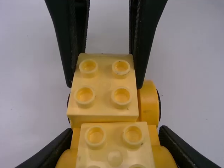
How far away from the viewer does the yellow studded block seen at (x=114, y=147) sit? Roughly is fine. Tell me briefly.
Roughly 6 cm from the viewpoint.

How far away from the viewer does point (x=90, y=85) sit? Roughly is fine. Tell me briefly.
Roughly 7 cm from the viewpoint.

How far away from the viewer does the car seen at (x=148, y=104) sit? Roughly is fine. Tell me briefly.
Roughly 8 cm from the viewpoint.

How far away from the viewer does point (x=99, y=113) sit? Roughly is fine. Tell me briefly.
Roughly 6 cm from the viewpoint.

